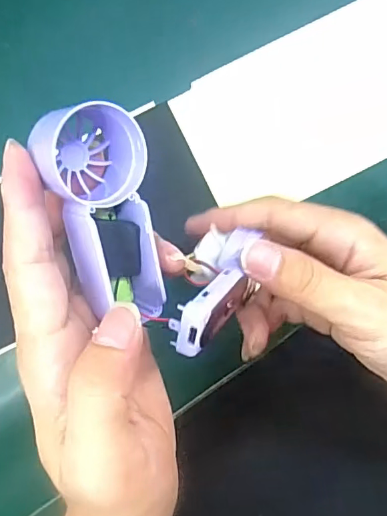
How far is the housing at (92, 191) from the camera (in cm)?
20.4
